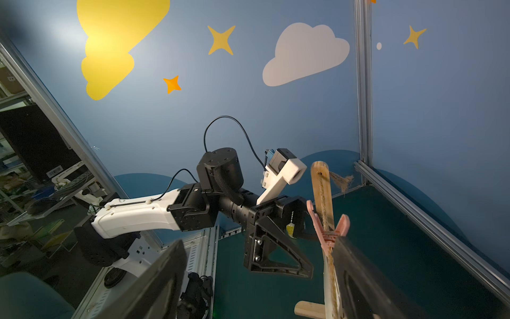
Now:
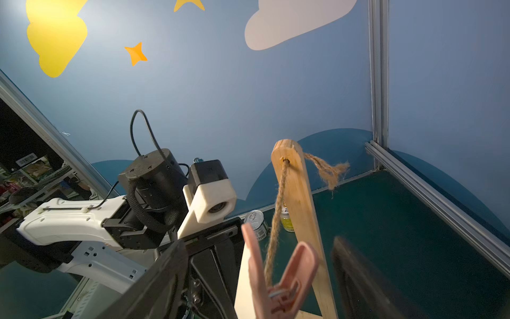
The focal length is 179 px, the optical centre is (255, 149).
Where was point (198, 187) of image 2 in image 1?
moved
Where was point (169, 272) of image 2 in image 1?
on the gripper
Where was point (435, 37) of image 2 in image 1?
[405, 89]
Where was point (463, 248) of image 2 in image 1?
[432, 246]
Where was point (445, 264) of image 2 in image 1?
[419, 258]
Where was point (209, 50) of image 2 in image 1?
[233, 84]
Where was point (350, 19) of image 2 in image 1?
[343, 67]
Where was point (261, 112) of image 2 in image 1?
[271, 134]
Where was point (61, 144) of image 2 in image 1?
[91, 157]
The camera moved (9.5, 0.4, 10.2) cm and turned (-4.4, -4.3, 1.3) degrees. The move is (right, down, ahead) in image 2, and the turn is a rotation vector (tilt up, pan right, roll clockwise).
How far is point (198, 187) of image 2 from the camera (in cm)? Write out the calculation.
In image 1: it moved, so can't triangulate
Depth by eye ~ 14.5 cm
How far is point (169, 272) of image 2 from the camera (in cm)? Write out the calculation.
In image 1: it moves with the camera, so can't triangulate
Depth by eye ~ 7.9 cm
